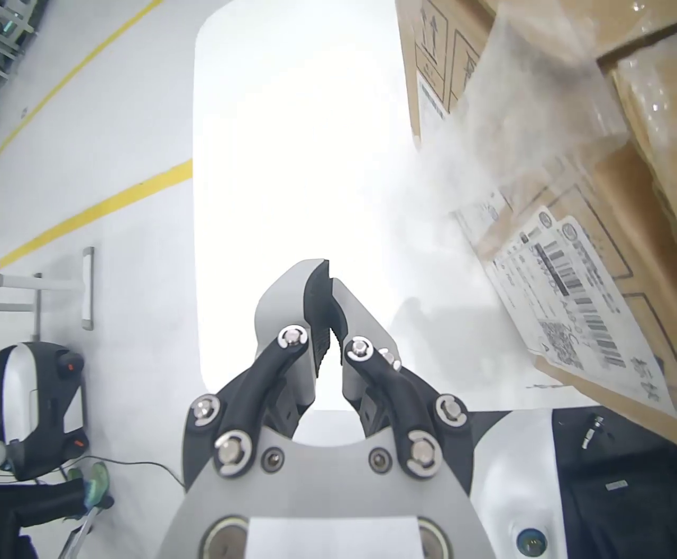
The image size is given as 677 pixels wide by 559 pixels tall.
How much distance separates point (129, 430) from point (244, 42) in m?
1.641

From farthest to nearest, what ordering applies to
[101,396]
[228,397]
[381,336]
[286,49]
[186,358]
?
[101,396]
[186,358]
[286,49]
[381,336]
[228,397]

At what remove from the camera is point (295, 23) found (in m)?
0.308

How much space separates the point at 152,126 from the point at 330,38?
154.0cm

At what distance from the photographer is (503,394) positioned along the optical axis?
0.204 m

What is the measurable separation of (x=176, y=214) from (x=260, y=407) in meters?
1.384

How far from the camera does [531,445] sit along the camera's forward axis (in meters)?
0.393

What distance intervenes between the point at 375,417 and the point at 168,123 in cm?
172.6

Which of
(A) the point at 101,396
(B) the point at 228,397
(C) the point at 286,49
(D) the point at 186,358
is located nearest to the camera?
(B) the point at 228,397

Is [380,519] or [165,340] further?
[165,340]

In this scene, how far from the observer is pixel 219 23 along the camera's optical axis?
0.358 meters

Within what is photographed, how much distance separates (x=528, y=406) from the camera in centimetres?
19.8

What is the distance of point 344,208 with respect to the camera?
266 mm

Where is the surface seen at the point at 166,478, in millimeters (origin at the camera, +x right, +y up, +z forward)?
(-748, -902, 1095)

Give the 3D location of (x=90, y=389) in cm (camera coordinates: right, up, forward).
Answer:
(-134.0, -60.1, 132.9)

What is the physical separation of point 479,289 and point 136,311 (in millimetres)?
1507

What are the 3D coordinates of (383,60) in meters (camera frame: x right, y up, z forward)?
(0.060, 0.241, 0.263)

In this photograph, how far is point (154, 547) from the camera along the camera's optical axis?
3.561 ft

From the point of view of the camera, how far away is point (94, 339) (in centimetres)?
134.3

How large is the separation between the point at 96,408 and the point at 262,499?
1.892 m

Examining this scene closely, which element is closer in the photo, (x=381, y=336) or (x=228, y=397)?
(x=228, y=397)

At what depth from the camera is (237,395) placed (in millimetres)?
74

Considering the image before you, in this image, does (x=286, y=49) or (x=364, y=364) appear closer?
(x=364, y=364)
